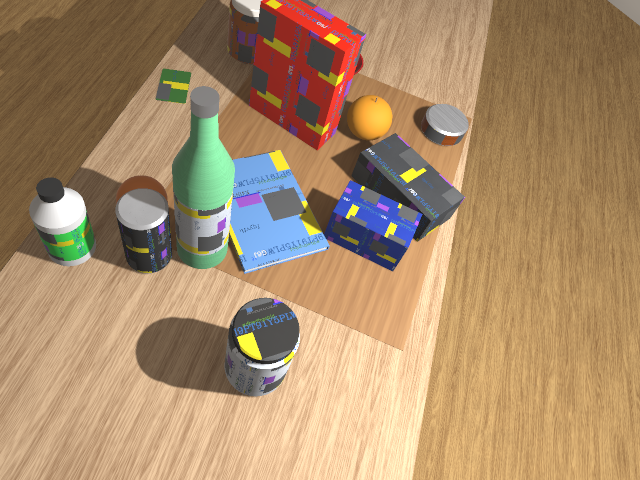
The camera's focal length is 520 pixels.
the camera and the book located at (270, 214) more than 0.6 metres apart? Yes
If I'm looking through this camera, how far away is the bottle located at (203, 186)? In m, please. About 0.606 metres
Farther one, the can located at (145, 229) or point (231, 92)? Point (231, 92)
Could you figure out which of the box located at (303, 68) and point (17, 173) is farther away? Point (17, 173)
